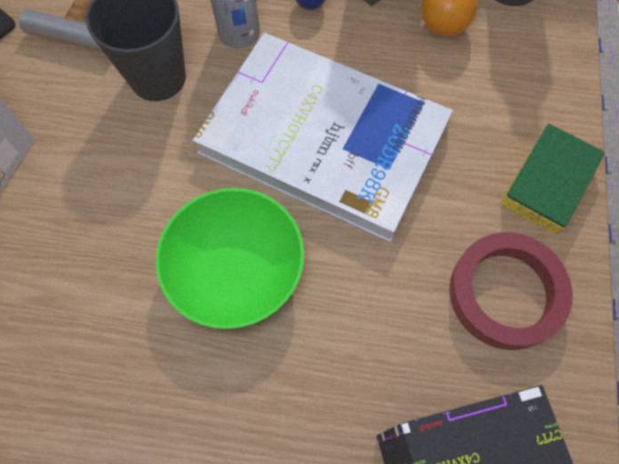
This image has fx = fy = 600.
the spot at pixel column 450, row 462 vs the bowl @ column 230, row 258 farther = The bowl @ column 230, row 258
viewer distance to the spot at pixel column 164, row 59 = 58.8 cm
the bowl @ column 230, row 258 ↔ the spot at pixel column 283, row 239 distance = 5.6 cm
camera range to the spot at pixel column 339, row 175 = 59.1 cm
